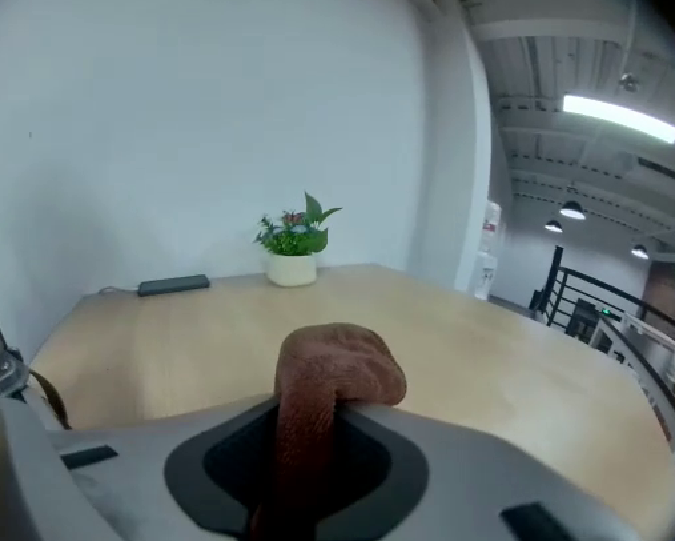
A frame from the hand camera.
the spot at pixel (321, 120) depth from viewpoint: 59.1 cm.
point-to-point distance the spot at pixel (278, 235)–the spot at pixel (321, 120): 44.7 cm.
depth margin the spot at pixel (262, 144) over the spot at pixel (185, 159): 12.4 cm.
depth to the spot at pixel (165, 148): 32.5 cm.
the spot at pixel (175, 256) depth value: 39.8 cm.
